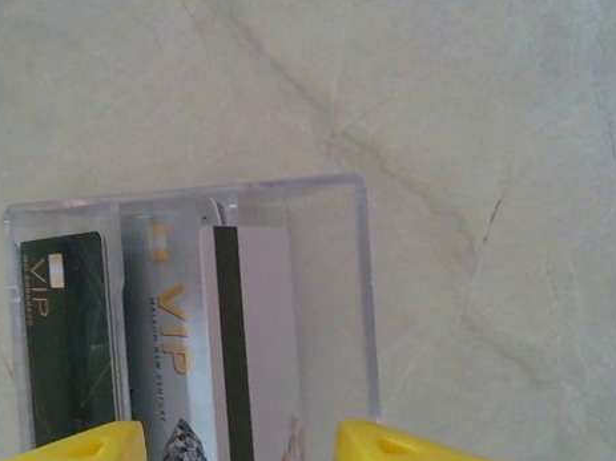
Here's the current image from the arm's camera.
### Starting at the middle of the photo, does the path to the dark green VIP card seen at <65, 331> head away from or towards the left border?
Towards

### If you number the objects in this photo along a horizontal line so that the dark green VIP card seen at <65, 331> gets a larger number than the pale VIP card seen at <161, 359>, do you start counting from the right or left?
Right

